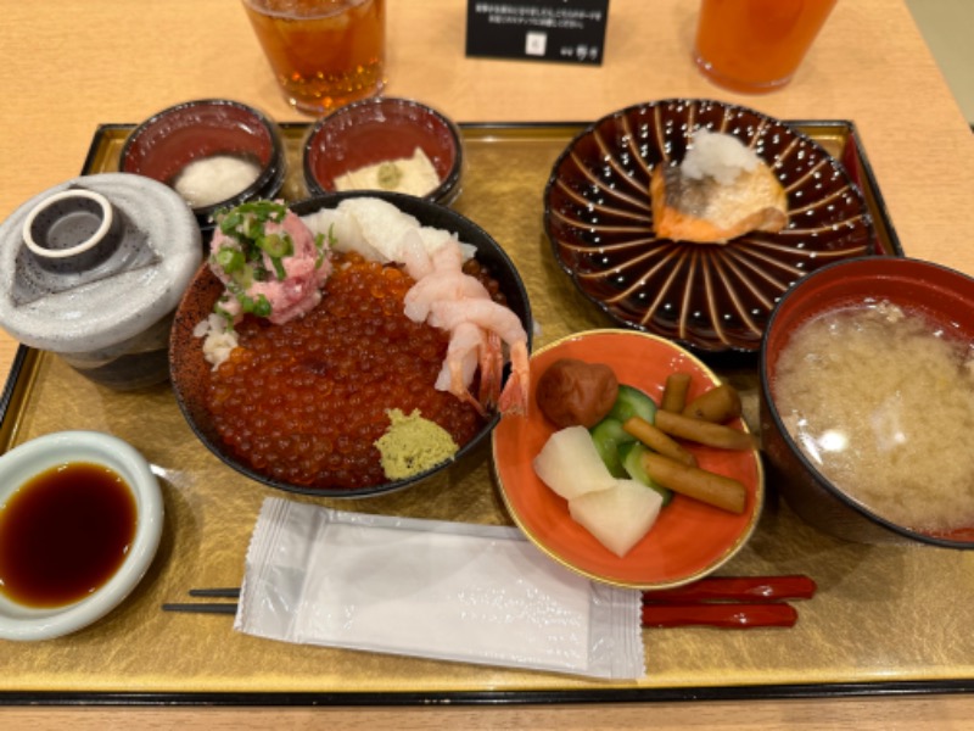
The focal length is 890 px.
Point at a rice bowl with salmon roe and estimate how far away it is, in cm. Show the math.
Location: (348, 358)
Edges: (188, 419), (524, 290)
Apparent size = √((524 - 188)² + (419 - 290)²) = 360 px
Physical size ≈ 14.0 cm
Depth = focal length · physical size / apparent size = 890 · 14.0 / 360 = 34.6 cm
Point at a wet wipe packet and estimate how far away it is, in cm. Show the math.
Location: (431, 592)
Edges: (248, 559), (639, 632)
Apparent size = √((639 - 248)² + (632 - 559)²) = 398 px
Physical size ≈ 14.8 cm
Depth = focal length · physical size / apparent size = 890 · 14.8 / 398 = 33.1 cm
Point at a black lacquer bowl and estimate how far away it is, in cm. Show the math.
Location: (211, 290)
Edges: (179, 407), (513, 263)
Apparent size = √((513 - 179)² + (407 - 263)²) = 364 px
Physical size ≈ 14.4 cm
Depth = focal length · physical size / apparent size = 890 · 14.4 / 364 = 35.2 cm
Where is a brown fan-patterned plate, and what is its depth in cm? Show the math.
Location: (688, 269)
Edges: (544, 213), (873, 238)
Apparent size = √((873 - 544)² + (238 - 213)²) = 330 px
Physical size ≈ 15.3 cm
Depth = focal length · physical size / apparent size = 890 · 15.3 / 330 = 41.3 cm
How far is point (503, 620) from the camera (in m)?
0.326
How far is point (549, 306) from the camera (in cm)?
41.7
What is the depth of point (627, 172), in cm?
43.5
